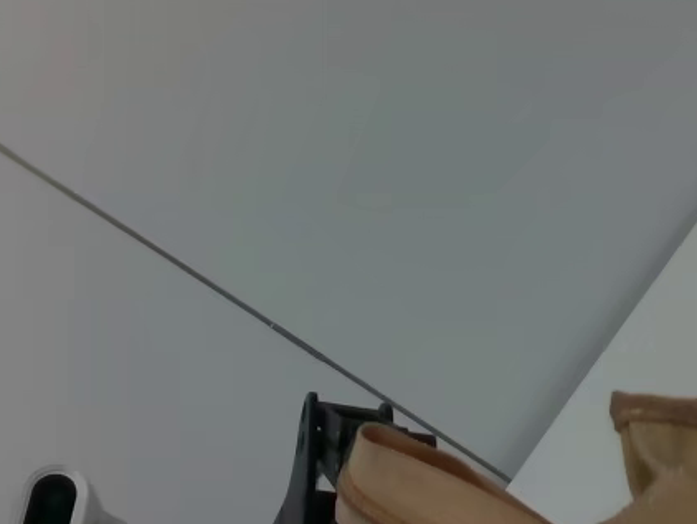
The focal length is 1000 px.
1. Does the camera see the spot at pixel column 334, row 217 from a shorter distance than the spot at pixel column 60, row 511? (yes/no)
No.
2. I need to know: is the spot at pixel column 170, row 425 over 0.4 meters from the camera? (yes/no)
Yes.
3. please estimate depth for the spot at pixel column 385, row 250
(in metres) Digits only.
0.69
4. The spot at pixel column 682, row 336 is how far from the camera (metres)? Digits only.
0.64
